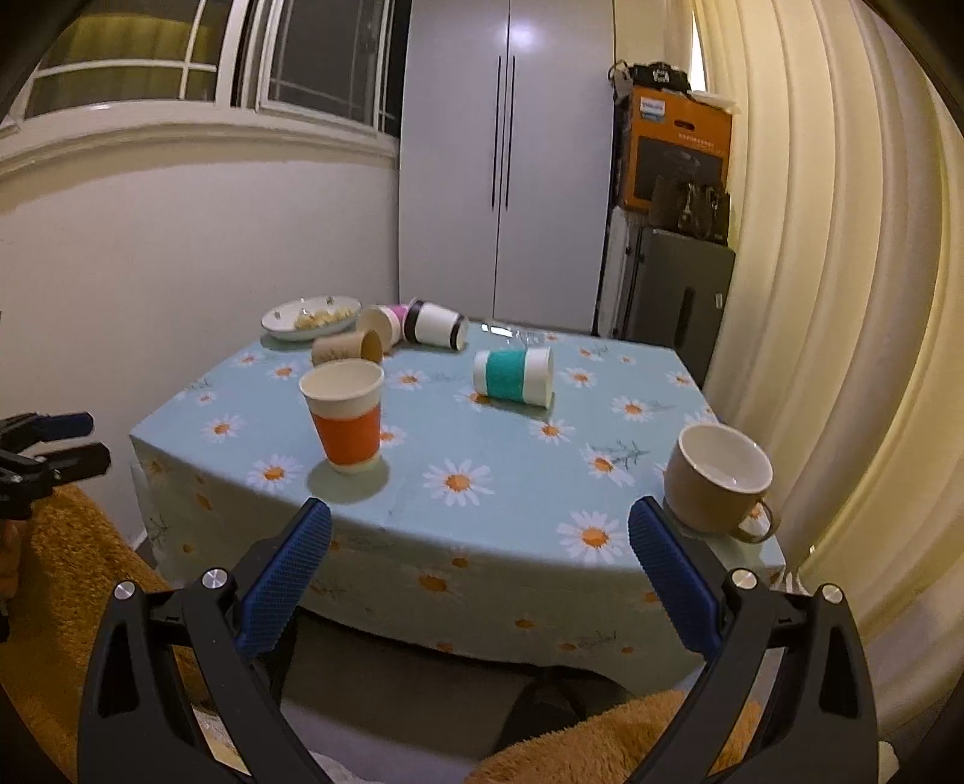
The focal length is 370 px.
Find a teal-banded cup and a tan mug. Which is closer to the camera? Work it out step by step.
Teal-banded cup: pixel (517, 374), depth ~ 43.2 cm
Tan mug: pixel (728, 494), depth ~ 23.7 cm
Compare the depths: 23.7 < 43.2
Closer to the camera: tan mug
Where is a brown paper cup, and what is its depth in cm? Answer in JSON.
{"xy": [353, 344], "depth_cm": 46.8}
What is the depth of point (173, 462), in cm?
33.1
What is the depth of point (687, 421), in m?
0.442
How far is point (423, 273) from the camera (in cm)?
181.7
